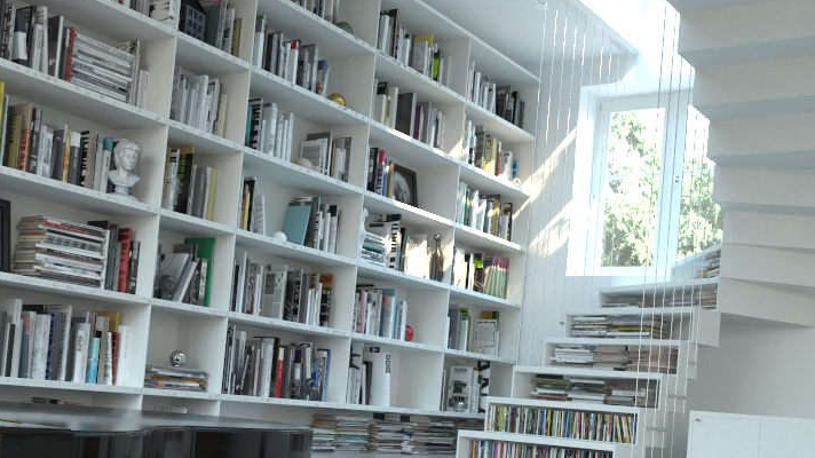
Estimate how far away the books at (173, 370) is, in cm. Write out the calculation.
Edges: (146, 369), (206, 371)
Actual size ≈ 26.2 cm
Size in pixels = √((206 - 146)² + (371 - 369)²) = 60 px
Focal length ≈ 1020 px
Depth = focal length × actual size / size in pixels = 1020 × 26.2 / 60 = 445.4 cm
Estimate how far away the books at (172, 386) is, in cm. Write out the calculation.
Edges: (145, 383), (206, 387)
Actual size ≈ 26.5 cm
Size in pixels = √((206 - 145)² + (387 - 383)²) = 61 px
Depth = focal length × actual size / size in pixels = 1020 × 26.5 / 61 = 443.1 cm
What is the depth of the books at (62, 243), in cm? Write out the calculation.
Edges: (20, 239), (103, 246)
Actual size ≈ 32.6 cm
Size in pixels = √((103 - 20)² + (246 - 239)²) = 83 px
Depth = focal length × actual size / size in pixels = 1020 × 32.6 / 83 = 400.6 cm
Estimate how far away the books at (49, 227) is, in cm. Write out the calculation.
Edges: (18, 222), (104, 232)
Actual size ≈ 34.0 cm
Size in pixels = √((104 - 18)² + (232 - 222)²) = 87 px
Depth = focal length × actual size / size in pixels = 1020 × 34.0 / 87 = 398.6 cm
